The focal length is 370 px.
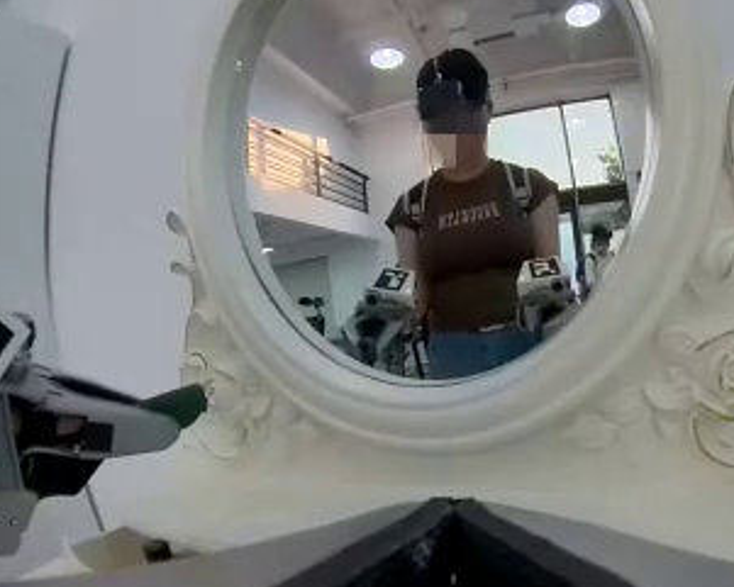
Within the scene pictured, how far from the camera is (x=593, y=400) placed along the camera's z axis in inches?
9.37

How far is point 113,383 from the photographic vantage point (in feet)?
2.23

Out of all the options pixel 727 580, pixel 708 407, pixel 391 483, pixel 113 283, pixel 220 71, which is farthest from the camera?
pixel 113 283

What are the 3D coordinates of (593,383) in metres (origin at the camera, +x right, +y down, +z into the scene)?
(0.162, 0.065, 0.227)

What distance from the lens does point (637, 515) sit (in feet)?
0.66

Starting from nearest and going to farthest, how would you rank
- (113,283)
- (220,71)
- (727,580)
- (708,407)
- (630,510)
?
(727,580) < (708,407) < (630,510) < (220,71) < (113,283)

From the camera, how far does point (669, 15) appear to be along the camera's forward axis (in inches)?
7.41

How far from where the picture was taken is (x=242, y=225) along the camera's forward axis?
443 mm

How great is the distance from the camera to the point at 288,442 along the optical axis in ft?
1.27

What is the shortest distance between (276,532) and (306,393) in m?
0.13

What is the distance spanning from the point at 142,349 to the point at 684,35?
0.81 m

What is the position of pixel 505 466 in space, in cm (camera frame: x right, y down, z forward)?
(11.2, 14.7, 27.3)

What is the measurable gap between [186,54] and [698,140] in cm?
69.1

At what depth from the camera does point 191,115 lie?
43.5 cm

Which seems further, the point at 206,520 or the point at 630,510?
the point at 206,520

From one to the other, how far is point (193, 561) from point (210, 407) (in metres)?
0.38

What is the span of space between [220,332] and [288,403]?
11.6cm

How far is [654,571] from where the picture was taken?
47 millimetres

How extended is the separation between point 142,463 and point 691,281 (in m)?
0.87

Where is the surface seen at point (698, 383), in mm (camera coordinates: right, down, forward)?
(236, 64, 192)

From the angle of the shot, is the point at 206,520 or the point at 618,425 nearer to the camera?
the point at 618,425

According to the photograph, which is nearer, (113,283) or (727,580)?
(727,580)

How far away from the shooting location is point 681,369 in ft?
0.67
